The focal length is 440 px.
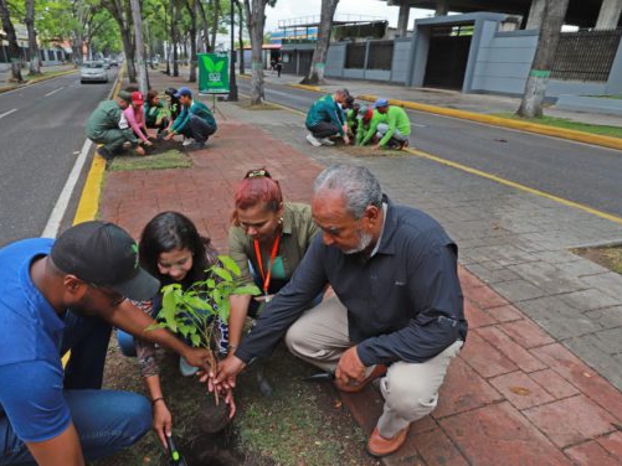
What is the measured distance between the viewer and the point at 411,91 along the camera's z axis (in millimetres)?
23451

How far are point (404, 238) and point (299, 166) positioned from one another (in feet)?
17.0

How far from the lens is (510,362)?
264 centimetres

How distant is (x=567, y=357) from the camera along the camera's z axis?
2729 millimetres

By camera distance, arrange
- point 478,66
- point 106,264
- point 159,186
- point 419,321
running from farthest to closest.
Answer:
point 478,66
point 159,186
point 419,321
point 106,264

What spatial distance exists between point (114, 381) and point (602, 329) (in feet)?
9.99

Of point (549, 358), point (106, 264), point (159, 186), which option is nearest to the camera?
point (106, 264)

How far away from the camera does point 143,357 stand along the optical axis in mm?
1982

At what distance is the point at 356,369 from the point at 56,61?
82.2 metres

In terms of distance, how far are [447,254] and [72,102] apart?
1707cm

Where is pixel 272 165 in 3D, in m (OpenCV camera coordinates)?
(-0.63, -1.07, 6.90)

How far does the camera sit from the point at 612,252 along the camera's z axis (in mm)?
4333

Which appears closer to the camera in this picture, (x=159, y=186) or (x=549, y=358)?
(x=549, y=358)

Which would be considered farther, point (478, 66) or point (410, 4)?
point (410, 4)

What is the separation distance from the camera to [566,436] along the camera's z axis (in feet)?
7.05

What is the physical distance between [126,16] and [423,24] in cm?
1858

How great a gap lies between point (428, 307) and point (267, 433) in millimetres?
948

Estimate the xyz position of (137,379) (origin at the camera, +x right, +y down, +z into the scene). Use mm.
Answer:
(-955, 807, 2302)

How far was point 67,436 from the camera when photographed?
1292 millimetres

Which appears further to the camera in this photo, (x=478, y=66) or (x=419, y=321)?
(x=478, y=66)

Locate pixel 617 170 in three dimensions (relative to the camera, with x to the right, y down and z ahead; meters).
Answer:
(5.19, -1.07, 8.07)

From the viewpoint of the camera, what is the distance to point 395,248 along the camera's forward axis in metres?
1.86

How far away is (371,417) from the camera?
85.7 inches
